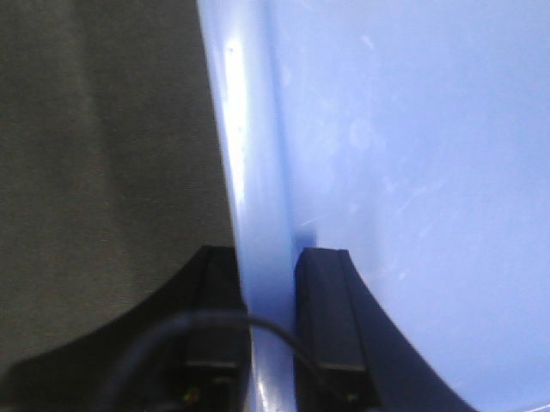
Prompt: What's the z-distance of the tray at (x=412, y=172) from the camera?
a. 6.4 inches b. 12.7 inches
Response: a

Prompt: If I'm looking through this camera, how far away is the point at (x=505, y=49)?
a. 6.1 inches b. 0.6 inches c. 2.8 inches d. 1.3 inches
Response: a

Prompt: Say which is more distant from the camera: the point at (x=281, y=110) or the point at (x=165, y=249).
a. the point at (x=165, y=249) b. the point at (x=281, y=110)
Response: a

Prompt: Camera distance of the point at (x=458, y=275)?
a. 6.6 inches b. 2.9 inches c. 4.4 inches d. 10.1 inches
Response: a

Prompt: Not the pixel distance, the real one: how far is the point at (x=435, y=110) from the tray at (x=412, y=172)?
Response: 0.9 inches

